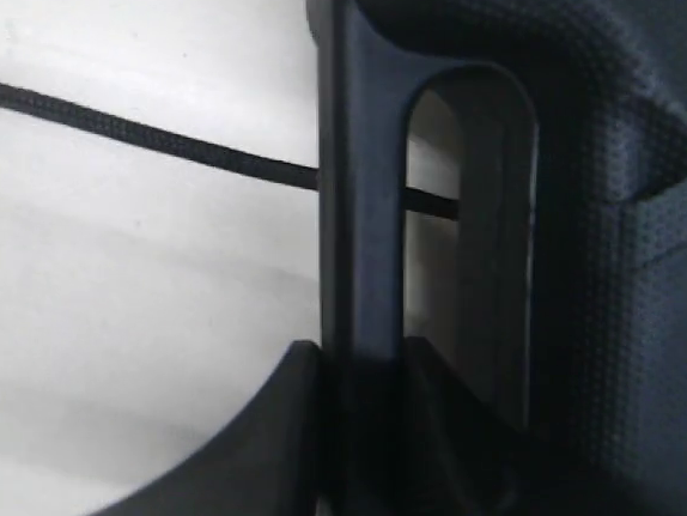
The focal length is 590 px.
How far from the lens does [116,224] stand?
0.188m

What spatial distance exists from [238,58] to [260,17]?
0.047 ft

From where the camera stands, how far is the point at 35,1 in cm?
17.8

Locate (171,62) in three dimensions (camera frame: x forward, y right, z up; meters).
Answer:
(0.184, -0.054, 0.061)

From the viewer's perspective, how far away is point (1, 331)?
186mm

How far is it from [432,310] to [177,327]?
0.274 ft

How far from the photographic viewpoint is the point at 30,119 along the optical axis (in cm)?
18.1

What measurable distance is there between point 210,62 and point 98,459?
0.132 meters

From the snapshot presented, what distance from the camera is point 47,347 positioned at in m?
0.189

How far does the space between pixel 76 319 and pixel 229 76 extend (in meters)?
0.092

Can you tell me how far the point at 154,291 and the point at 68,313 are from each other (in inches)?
1.08

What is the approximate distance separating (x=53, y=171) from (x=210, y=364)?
7.8 centimetres

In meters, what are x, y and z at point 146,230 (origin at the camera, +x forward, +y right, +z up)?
(0.189, -0.063, 0.009)

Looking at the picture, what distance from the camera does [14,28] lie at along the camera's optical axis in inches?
7.00

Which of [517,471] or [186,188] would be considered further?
[186,188]

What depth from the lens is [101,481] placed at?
0.194 meters

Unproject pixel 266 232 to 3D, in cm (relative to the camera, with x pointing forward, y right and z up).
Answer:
(19.3, -2.5, 0.8)

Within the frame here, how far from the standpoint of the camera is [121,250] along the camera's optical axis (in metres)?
0.189

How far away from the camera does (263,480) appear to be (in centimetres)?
6.7

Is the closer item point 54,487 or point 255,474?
point 255,474
